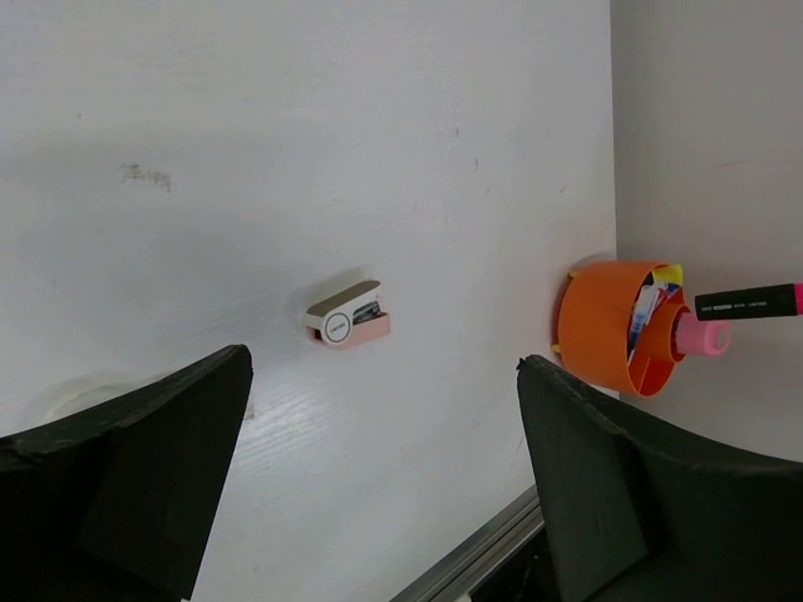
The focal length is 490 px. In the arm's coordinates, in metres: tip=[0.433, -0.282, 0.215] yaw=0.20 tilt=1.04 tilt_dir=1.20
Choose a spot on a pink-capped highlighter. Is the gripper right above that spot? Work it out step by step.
Pink-capped highlighter: at (782, 300)
Spot straight below the gripper: (173, 314)
Error right in the picture ≈ 0.416 m
Error up in the picture ≈ 0.003 m
Picture right, in the arm's axes = (cos(yaw), sin(yaw)) = (cos(0.20), sin(0.20)) = (0.980, 0.199)
Picture up, in the arm's axes = (-sin(yaw), cos(yaw)) = (-0.199, 0.980)
Move = error right × picture right + error up × picture up = 0.416 × (0.980, 0.199) + 0.003 × (-0.199, 0.980) = (0.407, 0.086) m
New position = tip + move = (0.433, -0.282) + (0.407, 0.086) = (0.840, -0.196) m
Length of the move = √(0.407² + 0.086²) = 0.416 m
Lined up (within 0.02 m)? 0.416 ≥ 0.02, so no
